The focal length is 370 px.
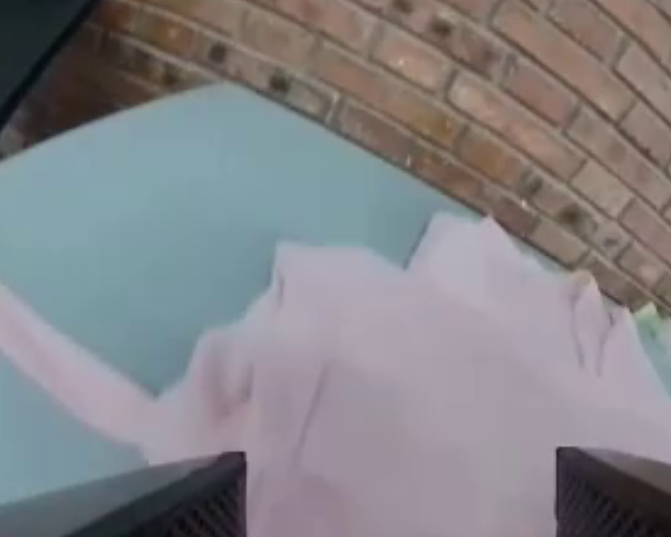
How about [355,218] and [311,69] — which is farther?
[311,69]

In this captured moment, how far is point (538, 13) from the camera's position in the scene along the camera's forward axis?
38.7cm

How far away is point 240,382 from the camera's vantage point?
18.8 centimetres

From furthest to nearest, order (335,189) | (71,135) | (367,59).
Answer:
(367,59) > (335,189) > (71,135)

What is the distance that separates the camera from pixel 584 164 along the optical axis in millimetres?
476

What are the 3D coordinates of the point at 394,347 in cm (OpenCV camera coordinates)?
(3.9, 5.4, 24.3)

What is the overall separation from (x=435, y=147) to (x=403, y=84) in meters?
0.10

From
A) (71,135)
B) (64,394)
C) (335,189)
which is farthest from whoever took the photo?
(335,189)

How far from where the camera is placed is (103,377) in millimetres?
164

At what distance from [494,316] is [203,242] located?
258 millimetres

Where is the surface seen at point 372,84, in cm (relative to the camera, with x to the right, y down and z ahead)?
(4.6, -26.4, 49.4)

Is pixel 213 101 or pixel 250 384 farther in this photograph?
pixel 213 101

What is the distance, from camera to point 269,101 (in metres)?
0.53

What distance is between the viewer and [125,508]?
2.05 inches

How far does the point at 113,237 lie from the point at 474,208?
500mm

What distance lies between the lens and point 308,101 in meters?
0.53

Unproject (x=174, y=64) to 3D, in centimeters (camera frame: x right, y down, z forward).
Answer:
(-26.2, -32.0, 53.5)

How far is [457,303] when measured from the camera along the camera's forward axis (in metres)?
0.31

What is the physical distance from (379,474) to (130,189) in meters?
0.26

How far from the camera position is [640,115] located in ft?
1.35

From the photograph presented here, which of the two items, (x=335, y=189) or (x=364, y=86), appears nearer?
(x=335, y=189)

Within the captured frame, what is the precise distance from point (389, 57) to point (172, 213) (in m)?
0.37

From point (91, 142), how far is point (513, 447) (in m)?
0.41
